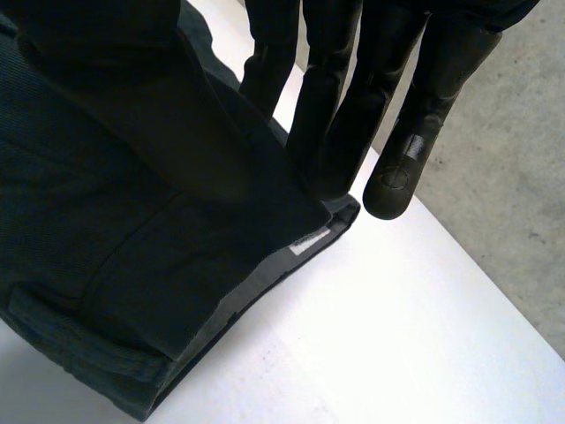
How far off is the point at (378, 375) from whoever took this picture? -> ~278 mm
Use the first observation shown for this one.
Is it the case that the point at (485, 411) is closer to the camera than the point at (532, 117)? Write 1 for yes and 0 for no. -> 1
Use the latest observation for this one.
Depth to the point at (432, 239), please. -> ~584 mm
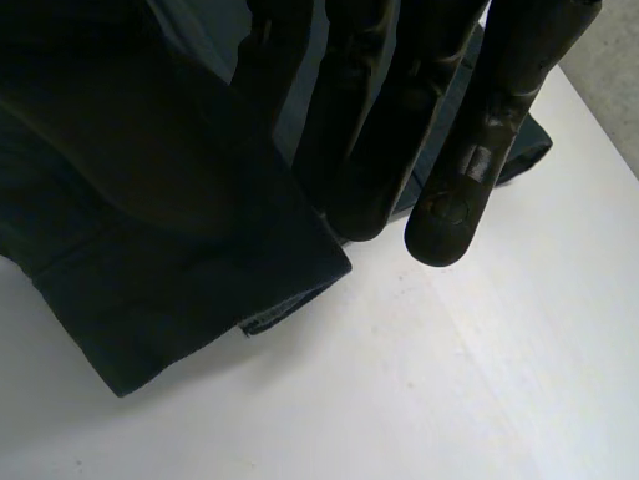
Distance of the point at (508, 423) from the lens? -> ~247 mm
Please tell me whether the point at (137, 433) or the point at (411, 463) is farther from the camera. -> The point at (411, 463)
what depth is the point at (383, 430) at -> ~197 mm
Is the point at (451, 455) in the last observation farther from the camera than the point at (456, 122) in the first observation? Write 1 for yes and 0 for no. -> 0
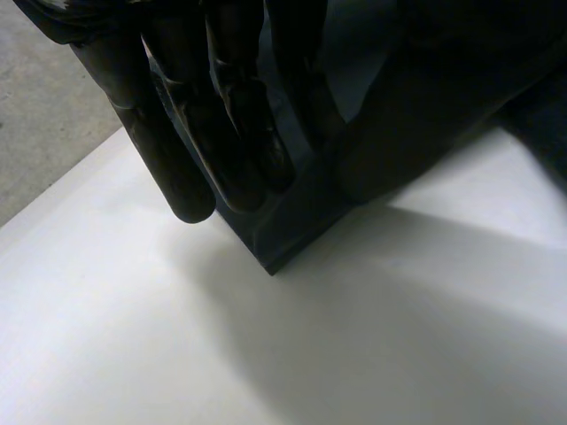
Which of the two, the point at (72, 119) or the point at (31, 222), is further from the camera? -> The point at (72, 119)
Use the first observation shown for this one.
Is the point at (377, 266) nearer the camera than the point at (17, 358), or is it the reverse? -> The point at (17, 358)
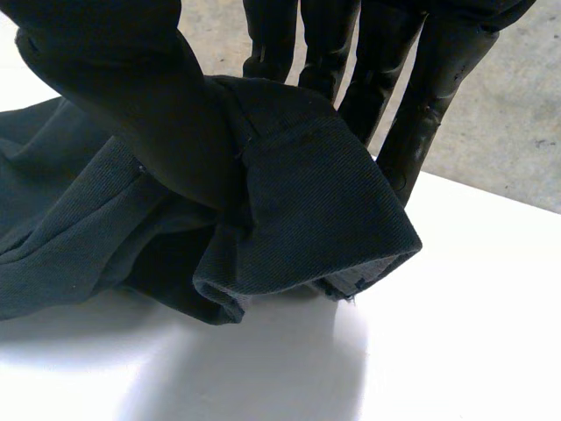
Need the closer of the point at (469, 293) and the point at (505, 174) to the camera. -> The point at (469, 293)
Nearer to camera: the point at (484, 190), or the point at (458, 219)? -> The point at (458, 219)
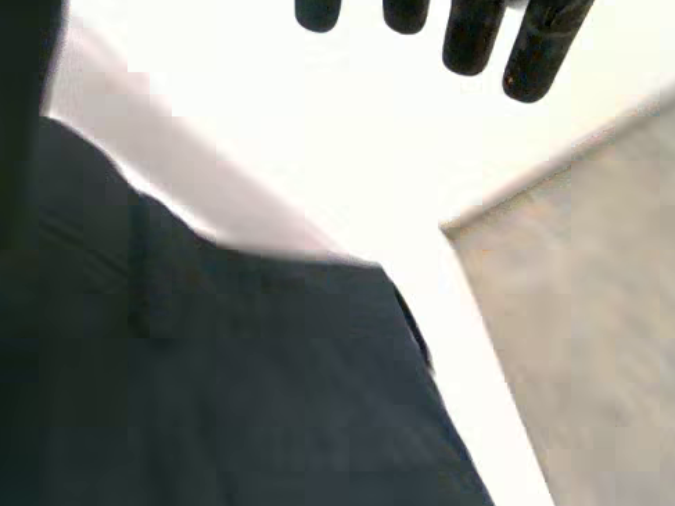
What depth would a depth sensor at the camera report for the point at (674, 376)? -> ~615 mm
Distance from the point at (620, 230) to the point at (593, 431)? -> ~262 mm
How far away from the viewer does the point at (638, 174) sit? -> ~758 mm
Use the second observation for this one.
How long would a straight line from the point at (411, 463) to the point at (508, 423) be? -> ~75 mm
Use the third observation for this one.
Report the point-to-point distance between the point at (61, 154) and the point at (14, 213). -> ~110 mm
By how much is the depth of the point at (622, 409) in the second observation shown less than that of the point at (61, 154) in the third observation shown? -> 205 mm
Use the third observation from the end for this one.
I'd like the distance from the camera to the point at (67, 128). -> ~532 mm
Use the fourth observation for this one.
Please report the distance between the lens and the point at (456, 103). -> ~612 mm
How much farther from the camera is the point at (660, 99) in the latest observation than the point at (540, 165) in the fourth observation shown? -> 177 mm
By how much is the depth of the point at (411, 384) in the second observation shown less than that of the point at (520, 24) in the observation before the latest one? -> 331 mm
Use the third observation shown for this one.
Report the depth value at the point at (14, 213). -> ~512 mm
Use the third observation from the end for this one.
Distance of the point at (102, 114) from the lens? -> ~556 mm
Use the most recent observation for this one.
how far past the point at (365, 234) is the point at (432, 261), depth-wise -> ~152 mm
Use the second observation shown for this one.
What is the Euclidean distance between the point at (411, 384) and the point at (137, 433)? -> ~120 mm
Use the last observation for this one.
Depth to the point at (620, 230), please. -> ~734 mm
